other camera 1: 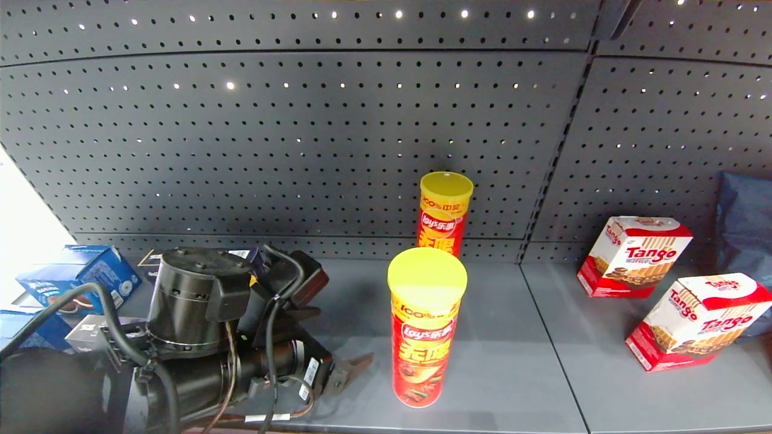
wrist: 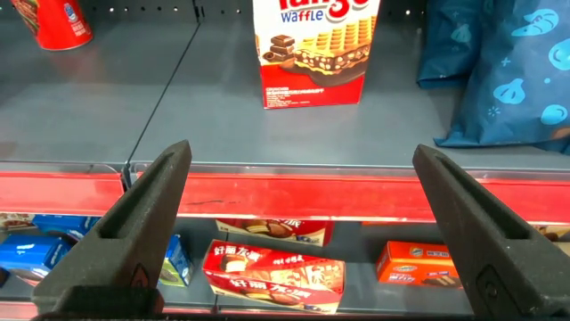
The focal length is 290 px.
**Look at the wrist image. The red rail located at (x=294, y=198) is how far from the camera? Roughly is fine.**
Estimated at 25 centimeters.

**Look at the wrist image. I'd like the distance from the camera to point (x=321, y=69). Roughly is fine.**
The depth is 27 centimeters.

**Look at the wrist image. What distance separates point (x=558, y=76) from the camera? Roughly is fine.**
20 centimeters.

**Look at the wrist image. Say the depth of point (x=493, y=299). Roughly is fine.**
Depth: 8 centimeters.

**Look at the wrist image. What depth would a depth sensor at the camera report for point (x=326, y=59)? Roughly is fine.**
It's roughly 26 centimeters from the lens.

